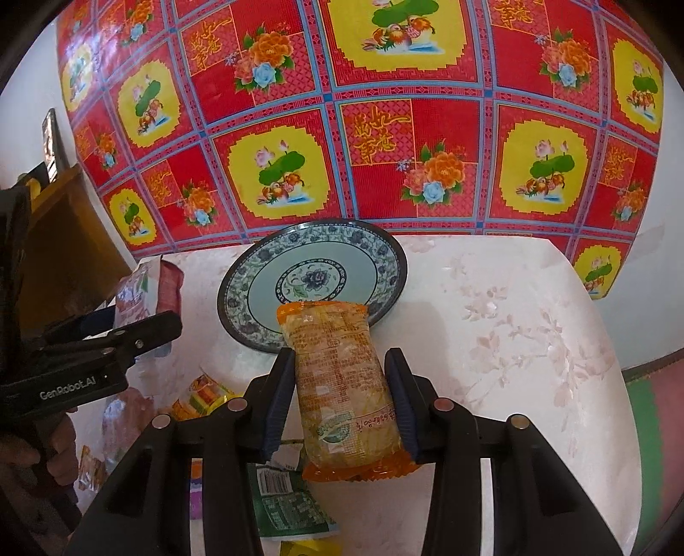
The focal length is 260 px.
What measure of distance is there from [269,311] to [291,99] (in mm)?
202

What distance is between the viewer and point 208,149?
24.4 centimetres

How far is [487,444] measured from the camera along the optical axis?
0.060m

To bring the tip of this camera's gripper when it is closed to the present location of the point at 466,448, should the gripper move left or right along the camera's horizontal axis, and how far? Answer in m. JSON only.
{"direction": "right", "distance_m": 0.033}

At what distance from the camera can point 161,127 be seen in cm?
21.9

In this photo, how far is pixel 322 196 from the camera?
0.901 ft

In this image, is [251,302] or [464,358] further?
[251,302]

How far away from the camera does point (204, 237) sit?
13.49 inches

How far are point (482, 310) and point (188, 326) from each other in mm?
272

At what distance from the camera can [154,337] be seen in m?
0.122

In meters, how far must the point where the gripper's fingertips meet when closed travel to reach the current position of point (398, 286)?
0.094

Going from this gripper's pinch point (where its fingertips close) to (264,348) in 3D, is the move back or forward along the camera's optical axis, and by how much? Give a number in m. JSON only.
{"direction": "forward", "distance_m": 0.049}

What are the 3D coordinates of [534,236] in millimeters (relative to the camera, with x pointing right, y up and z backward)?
(232, 61, -253)

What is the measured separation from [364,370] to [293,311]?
5.5cm

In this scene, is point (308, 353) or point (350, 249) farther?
point (350, 249)

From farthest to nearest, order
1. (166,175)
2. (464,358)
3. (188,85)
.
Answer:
(166,175) > (188,85) > (464,358)

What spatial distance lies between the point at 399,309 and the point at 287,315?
99 mm

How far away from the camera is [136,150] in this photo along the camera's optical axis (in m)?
0.241

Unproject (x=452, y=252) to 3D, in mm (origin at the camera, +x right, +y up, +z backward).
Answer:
(108, 34, -241)

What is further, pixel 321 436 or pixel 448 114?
pixel 448 114

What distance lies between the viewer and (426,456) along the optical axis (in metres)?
0.063

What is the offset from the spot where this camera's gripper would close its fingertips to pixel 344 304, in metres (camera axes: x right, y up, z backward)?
(0.000, 0.027, -0.015)

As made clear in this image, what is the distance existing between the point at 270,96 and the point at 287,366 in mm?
241

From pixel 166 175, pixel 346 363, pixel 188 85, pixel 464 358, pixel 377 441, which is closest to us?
pixel 377 441

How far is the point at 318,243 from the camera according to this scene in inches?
11.28

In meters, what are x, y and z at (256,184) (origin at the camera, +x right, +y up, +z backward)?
(-0.099, 0.117, -0.274)

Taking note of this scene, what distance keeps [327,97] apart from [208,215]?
0.717 ft
